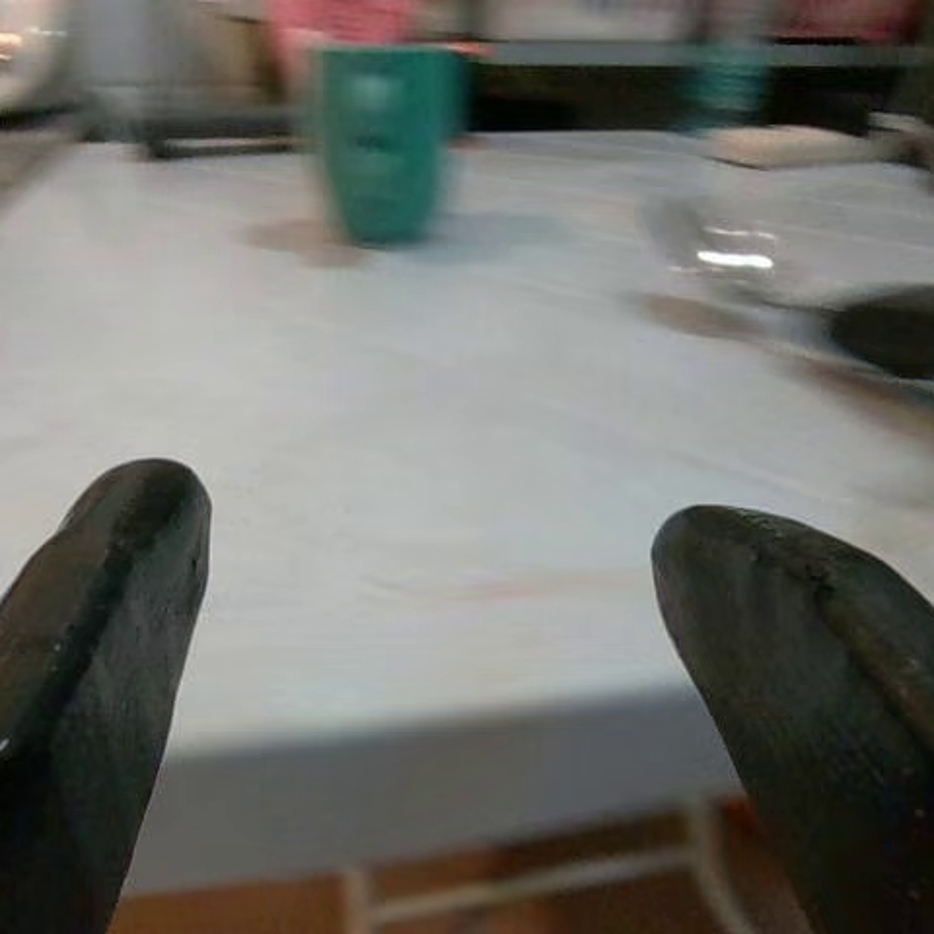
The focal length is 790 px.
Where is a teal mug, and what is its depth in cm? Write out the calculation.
Location: (382, 98)
Edges: (315, 141), (445, 147)
Apparent size = sqrt((445 - 315)**2 + (147 - 141)**2) = 130 px
Actual size ~ 6.5 cm
Distance = focal length * actual size / apparent size = 790 * 6.5 / 130 = 39.5 cm
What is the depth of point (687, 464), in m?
0.231
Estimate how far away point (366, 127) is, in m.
0.370
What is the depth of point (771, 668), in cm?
7.8
